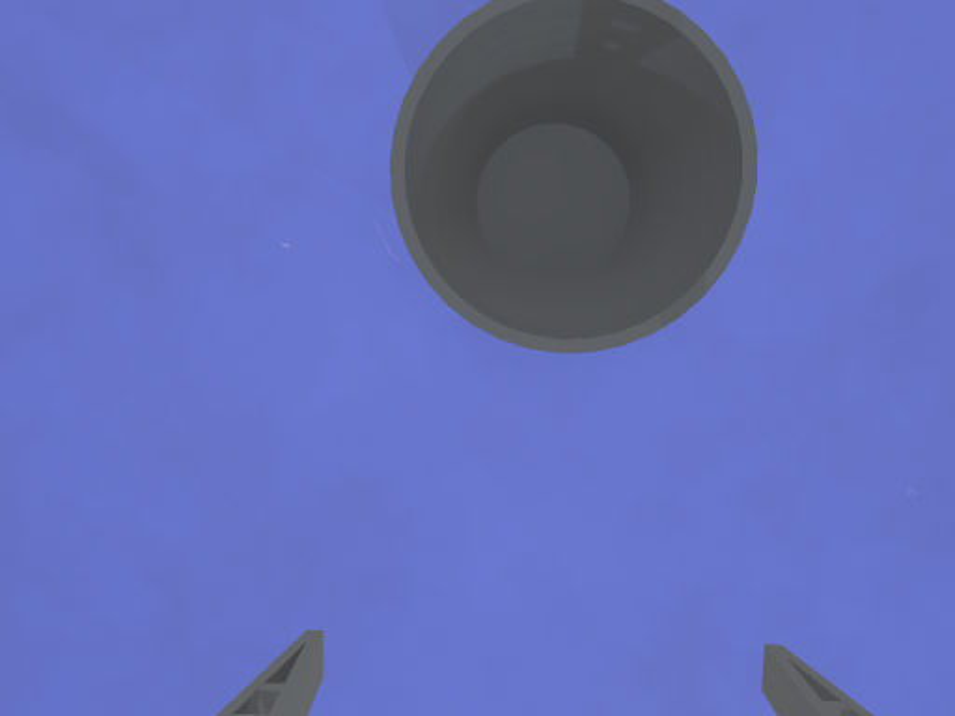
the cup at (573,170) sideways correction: right: 0.015 meters
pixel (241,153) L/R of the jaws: left
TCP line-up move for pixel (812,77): right: 0.085 meters, up: 0.133 meters
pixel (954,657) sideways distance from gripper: right: 0.139 meters
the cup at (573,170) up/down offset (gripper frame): up: 0.106 meters
